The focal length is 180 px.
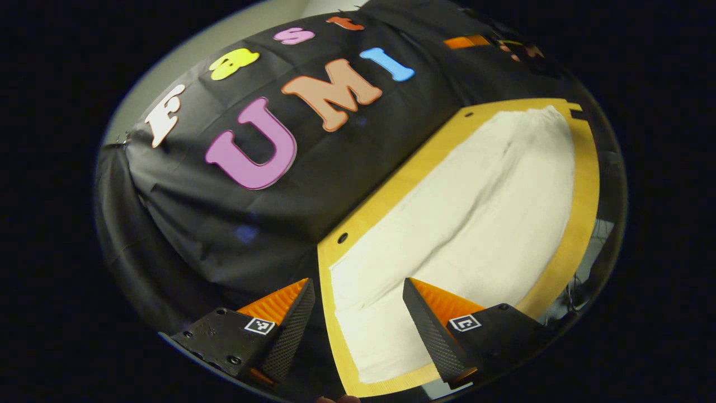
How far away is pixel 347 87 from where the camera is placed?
58.6cm

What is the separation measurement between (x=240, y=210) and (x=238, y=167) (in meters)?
0.187

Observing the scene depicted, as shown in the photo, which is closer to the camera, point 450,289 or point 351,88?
point 450,289

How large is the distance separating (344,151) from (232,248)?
2.121ft

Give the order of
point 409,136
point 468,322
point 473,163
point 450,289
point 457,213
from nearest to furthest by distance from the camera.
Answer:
point 468,322, point 450,289, point 457,213, point 473,163, point 409,136

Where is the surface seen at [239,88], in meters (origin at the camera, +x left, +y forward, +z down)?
(0.477, 0.456, -0.535)

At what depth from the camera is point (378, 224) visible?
56.0 centimetres

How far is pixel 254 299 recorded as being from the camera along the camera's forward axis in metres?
0.637

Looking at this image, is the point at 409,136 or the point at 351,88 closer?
the point at 351,88

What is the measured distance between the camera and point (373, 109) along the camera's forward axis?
65.7cm

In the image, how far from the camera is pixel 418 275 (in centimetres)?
29.2

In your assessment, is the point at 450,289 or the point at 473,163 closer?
the point at 450,289

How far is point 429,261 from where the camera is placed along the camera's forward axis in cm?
29.8

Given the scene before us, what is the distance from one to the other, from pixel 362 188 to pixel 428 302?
68.2cm

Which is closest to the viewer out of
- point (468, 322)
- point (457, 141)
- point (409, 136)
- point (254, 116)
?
point (468, 322)

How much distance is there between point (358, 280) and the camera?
40.4cm

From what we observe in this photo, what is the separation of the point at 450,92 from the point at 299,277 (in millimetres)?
1383

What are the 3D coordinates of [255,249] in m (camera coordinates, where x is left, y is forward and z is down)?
(0.420, 0.637, 0.213)

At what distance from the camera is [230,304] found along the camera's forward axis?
550mm

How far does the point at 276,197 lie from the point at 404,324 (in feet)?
2.059

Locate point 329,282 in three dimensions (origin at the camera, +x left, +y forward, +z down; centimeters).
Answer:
(8.3, 49.1, 26.9)

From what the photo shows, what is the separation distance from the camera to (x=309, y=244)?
0.761m

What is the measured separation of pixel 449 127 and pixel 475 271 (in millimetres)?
842
